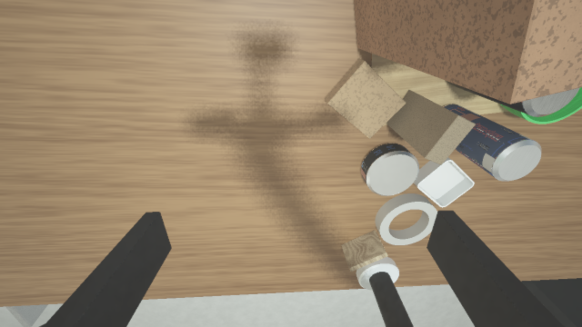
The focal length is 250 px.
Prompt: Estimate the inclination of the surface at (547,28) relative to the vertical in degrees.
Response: around 90 deg

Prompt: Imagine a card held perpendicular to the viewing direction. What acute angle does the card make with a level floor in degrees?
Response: around 31 deg

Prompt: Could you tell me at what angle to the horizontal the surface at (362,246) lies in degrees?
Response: around 90 deg

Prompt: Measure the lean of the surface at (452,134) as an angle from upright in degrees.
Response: around 90 deg

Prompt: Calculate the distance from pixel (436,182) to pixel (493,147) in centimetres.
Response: around 18 centimeters

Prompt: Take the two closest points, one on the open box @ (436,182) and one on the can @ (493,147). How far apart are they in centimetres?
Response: around 3 centimeters

